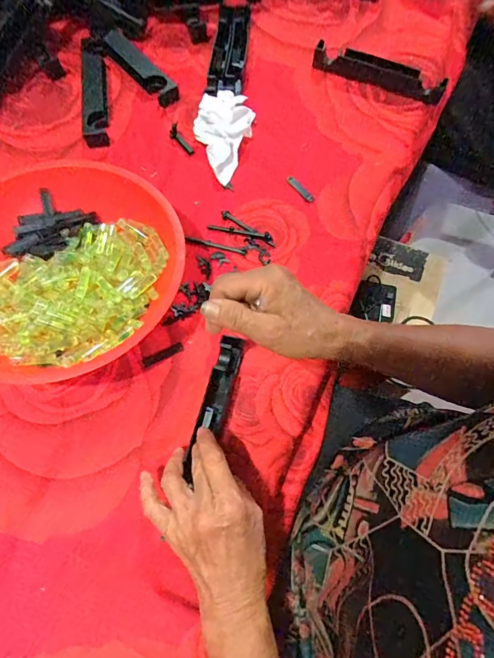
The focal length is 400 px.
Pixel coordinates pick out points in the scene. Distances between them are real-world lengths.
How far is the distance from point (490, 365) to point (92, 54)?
66.2 centimetres

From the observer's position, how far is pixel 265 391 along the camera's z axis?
1.392 feet

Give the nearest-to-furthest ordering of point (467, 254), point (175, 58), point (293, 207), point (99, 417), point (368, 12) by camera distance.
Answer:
point (99, 417)
point (293, 207)
point (175, 58)
point (368, 12)
point (467, 254)

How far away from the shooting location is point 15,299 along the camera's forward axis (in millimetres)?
423

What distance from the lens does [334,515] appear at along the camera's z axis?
0.341 metres

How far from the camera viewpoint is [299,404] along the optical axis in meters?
0.421

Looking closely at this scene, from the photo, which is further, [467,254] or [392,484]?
[467,254]

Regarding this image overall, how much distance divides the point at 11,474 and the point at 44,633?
135 mm

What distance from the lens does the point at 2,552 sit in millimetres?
348

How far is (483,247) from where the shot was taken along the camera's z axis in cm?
109.2

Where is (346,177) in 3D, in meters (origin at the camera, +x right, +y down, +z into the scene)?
(0.135, -0.205, 0.539)

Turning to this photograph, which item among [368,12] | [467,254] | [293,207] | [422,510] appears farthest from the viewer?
[467,254]

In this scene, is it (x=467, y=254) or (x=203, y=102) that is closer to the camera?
(x=203, y=102)

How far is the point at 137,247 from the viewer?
1.459 feet

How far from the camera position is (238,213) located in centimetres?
50.7

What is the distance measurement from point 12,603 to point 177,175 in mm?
495

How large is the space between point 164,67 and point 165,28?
0.074 meters

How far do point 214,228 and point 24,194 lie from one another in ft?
0.706

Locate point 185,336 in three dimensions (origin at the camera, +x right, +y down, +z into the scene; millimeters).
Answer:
(-68, 8, 443)

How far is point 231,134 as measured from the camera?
52.8 centimetres

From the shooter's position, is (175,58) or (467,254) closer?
(175,58)

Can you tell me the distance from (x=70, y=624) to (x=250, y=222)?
44.3 cm

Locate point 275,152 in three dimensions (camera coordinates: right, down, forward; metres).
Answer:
(0.041, -0.251, 0.568)
